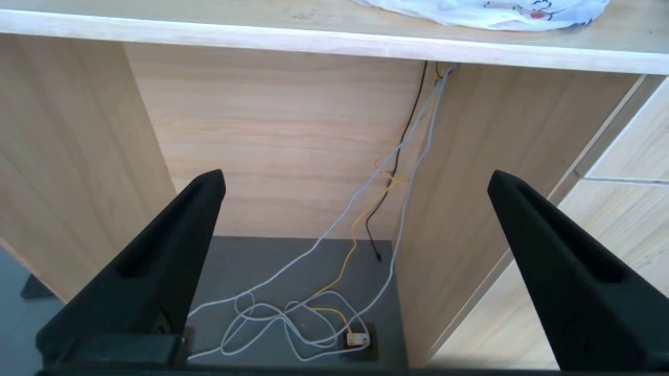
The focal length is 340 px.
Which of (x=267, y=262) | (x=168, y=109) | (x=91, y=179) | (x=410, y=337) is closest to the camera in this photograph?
(x=91, y=179)

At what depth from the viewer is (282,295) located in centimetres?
119.4

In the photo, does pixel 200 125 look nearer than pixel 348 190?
Yes

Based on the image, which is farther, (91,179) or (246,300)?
(246,300)

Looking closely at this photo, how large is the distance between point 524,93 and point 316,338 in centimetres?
90.1

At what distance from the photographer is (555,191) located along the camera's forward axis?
467 mm

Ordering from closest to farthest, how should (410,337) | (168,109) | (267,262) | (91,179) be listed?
(91,179) < (168,109) < (410,337) < (267,262)

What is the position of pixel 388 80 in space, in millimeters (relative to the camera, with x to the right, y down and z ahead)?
(130, -289, 882)

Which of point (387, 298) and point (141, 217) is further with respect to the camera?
point (387, 298)

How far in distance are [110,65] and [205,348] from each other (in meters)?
0.814

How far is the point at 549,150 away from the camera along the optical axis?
0.487 meters

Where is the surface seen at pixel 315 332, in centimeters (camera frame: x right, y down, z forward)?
(-6.7, 43.2, 112.8)

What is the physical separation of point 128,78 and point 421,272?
2.953 feet

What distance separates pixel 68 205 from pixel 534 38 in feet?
2.547

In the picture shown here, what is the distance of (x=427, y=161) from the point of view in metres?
0.970

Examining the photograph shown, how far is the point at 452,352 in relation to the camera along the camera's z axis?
0.879 metres

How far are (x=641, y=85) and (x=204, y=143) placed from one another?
3.105ft

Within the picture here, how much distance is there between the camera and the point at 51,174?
62.0cm

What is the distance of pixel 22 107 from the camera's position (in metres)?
0.555

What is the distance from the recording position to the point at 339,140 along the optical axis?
1015mm

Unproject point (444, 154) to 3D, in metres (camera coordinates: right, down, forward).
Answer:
(0.261, -0.103, 0.855)

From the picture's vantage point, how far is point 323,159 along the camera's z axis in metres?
1.065

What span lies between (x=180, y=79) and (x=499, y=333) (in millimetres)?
951
